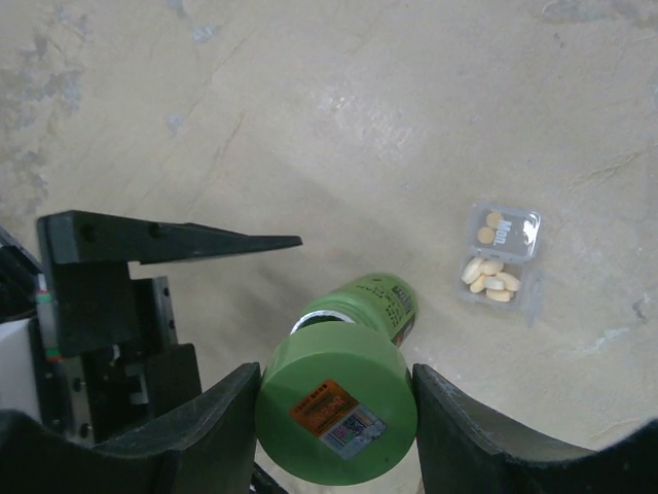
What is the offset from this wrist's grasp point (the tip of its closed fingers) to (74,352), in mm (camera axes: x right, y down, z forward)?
(-110, 7, 44)

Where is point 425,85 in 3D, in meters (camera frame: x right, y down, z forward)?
(0.061, -0.102, 0.281)

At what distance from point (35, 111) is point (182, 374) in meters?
0.294

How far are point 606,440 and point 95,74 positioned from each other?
1.501 feet

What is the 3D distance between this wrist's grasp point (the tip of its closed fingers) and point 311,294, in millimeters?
173

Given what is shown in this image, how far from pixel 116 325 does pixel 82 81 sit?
26.2 centimetres

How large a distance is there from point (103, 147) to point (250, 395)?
333mm

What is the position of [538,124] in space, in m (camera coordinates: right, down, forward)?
(0.124, -0.073, 0.260)

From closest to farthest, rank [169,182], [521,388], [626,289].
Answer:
1. [626,289]
2. [521,388]
3. [169,182]

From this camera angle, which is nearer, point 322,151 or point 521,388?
point 521,388

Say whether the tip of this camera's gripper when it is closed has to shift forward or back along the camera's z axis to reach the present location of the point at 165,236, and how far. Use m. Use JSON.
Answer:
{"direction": "forward", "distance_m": 0.076}

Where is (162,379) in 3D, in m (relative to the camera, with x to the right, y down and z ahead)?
(-0.090, 0.071, 0.243)

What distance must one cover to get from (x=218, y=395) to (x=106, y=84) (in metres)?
0.351

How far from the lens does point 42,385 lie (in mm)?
184

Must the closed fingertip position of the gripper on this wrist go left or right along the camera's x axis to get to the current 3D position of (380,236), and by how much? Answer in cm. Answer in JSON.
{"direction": "right", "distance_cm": 3.2}

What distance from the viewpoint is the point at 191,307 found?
0.356 m

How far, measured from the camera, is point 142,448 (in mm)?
71

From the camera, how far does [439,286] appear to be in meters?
0.287

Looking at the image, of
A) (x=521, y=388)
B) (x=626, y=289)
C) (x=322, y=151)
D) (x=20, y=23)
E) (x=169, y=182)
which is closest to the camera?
(x=626, y=289)

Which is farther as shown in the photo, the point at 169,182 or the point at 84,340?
the point at 169,182

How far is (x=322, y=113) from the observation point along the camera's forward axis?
0.307 meters

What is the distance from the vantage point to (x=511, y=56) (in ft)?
0.861

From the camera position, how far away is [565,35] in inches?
9.90

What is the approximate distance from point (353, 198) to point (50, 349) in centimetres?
19.1

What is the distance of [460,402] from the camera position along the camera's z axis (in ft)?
0.328

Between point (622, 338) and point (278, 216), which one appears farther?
point (278, 216)

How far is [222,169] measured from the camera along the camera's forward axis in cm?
33.8
